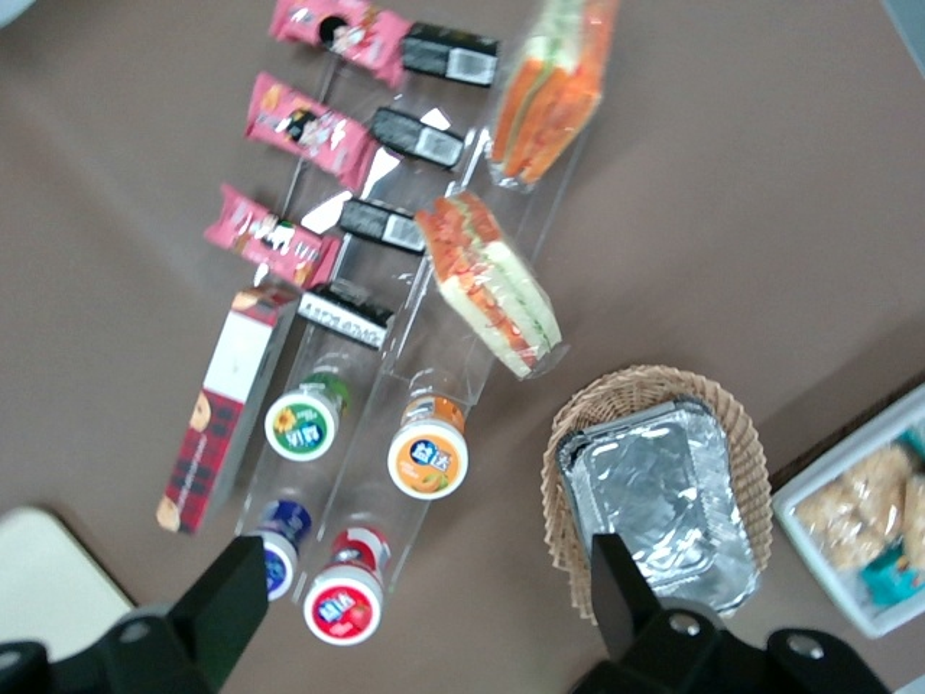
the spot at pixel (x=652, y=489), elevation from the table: 6.3 centimetres
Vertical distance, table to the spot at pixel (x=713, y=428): 8.4 centimetres
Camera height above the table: 59.2 centimetres
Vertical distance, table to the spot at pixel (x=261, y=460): 1.6 centimetres
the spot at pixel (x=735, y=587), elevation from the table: 8.5 centimetres
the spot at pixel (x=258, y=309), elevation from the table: 11.4 centimetres
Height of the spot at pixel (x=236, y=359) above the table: 11.4 centimetres
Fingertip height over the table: 44.9 centimetres
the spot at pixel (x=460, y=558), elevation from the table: 0.0 centimetres
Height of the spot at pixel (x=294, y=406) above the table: 17.2 centimetres
